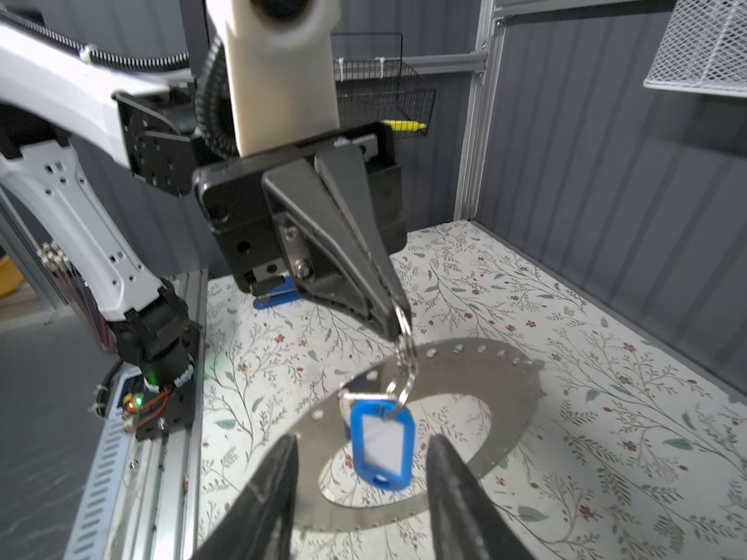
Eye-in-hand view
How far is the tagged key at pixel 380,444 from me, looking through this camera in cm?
9.4
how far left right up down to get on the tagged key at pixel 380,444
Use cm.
0.6 right; 0.2 up
